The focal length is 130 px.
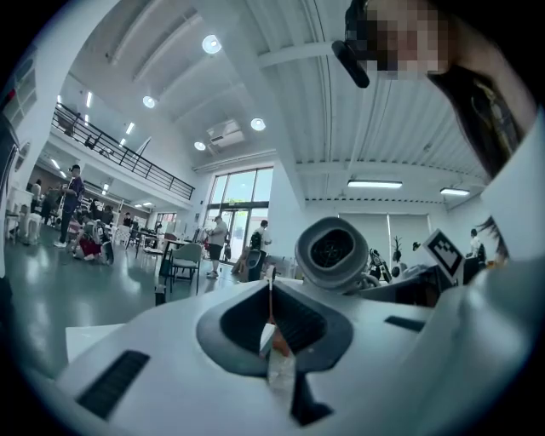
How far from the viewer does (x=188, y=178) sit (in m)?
5.67

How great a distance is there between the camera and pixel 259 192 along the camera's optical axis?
16.384 feet

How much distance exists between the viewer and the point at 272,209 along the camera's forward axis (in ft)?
13.95

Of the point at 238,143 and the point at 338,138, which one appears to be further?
the point at 238,143

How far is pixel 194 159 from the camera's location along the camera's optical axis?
578.1 centimetres

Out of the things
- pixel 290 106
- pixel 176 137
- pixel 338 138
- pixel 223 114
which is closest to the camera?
pixel 290 106

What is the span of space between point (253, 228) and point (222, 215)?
5.339ft

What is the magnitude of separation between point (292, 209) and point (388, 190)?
110.30 inches

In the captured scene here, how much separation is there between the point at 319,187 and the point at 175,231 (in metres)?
6.23

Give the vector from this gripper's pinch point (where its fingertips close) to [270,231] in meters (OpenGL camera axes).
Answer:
(-0.027, -0.365, -3.949)

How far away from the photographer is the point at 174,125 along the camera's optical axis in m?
4.20

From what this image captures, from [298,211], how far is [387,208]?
2804 mm

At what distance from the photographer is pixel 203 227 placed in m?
5.05

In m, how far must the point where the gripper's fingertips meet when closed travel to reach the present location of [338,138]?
2.15

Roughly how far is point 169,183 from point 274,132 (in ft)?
18.52

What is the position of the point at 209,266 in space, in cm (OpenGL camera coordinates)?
(-200.3, -155.8, -378.0)

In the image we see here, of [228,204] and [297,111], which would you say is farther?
[228,204]

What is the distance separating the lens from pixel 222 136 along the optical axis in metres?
3.87

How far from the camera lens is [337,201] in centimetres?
364.1

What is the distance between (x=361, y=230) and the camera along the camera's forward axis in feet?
10.98

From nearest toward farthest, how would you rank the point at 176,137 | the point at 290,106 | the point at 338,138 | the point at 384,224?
the point at 290,106, the point at 338,138, the point at 384,224, the point at 176,137

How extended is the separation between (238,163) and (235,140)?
40.60 inches

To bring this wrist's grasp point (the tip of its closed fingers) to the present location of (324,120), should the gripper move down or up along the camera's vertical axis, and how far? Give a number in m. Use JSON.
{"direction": "up", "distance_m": 1.313}

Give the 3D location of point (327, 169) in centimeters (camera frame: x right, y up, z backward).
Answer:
(100.2, 87.4, -208.7)

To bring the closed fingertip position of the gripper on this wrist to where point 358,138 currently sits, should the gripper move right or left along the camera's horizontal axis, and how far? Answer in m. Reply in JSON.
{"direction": "right", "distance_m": 1.084}

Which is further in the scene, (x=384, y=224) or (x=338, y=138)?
(x=384, y=224)

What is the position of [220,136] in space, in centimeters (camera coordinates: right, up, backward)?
(-174.0, 284.7, -386.9)
